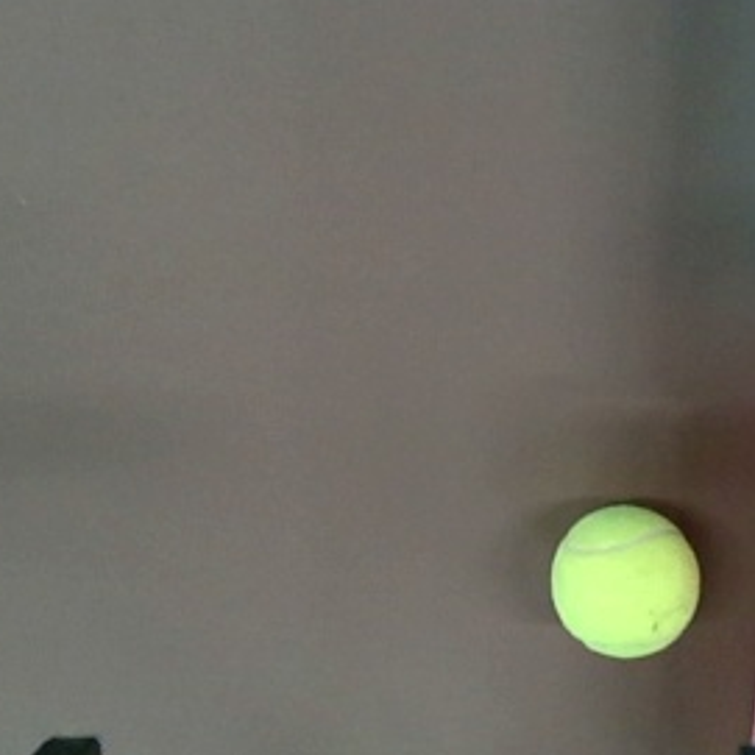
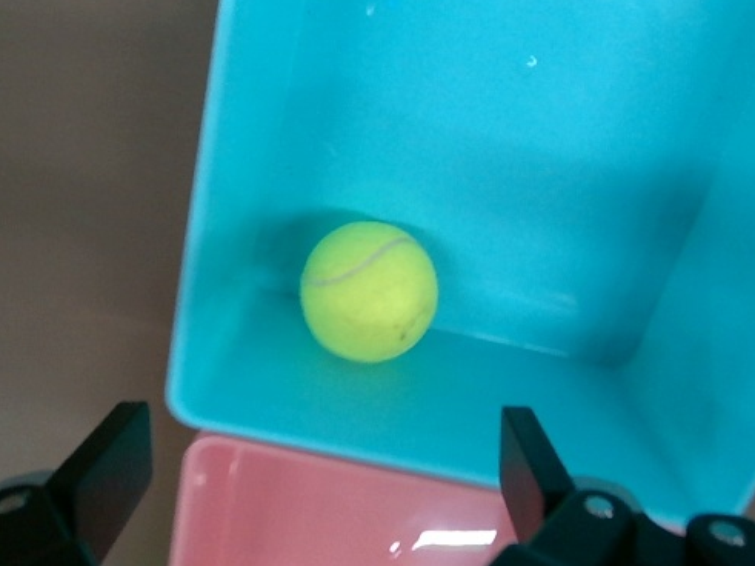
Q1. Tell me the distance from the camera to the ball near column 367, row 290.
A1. From the lens, the ball near column 367, row 290 is about 27.0 cm away.

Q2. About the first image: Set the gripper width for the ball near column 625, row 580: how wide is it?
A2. To grasp the ball near column 625, row 580, the gripper must open about 6.6 cm.

